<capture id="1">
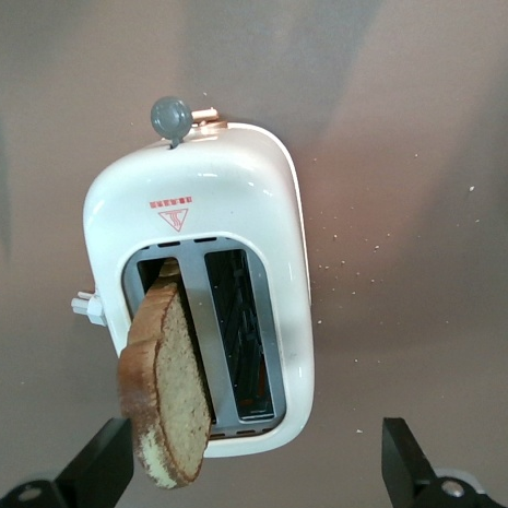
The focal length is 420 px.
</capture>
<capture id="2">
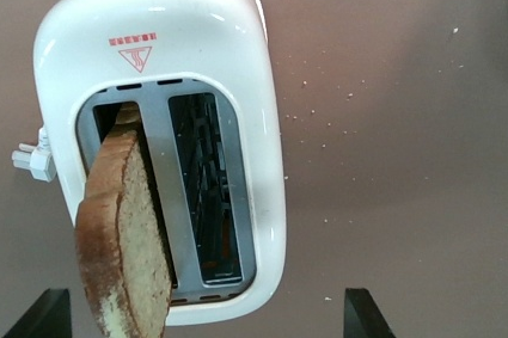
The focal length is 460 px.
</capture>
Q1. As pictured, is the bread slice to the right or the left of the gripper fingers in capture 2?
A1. left

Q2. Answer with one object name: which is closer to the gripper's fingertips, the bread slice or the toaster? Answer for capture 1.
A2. bread slice

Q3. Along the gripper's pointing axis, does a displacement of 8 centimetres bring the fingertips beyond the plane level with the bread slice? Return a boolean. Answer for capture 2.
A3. true

